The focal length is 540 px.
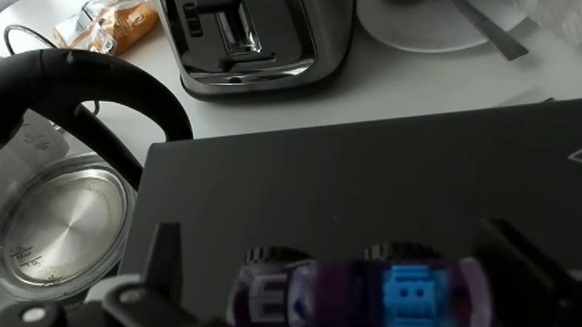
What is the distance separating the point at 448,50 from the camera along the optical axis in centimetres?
52.3

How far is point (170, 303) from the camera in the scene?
0.11 meters

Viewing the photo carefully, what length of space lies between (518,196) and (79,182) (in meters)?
0.40

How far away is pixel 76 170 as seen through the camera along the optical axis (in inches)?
19.58

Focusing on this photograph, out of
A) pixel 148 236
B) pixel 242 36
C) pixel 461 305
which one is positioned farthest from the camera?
pixel 242 36

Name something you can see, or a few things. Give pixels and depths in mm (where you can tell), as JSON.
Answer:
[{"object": "plate", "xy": [398, 34], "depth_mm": 547}, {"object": "toy monster truck", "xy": [357, 303], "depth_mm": 142}, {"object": "silver toaster", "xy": [250, 9], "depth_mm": 466}, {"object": "glass kettle", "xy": [66, 230]}]

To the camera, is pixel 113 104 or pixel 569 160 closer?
pixel 569 160

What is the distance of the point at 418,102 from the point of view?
500 mm

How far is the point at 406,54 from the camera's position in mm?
538

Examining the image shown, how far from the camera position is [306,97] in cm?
53.0

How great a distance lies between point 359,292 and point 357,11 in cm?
47.5

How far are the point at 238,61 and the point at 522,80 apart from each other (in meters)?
0.25

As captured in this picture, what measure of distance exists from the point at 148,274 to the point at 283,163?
12.0cm

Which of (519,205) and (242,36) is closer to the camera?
(519,205)

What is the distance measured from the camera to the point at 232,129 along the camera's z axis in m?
0.52

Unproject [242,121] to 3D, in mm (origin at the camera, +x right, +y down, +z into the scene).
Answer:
(-48, -41, 528)

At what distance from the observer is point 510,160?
21.7 centimetres

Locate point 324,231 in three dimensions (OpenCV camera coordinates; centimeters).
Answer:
(1.3, 2.7, 21.2)
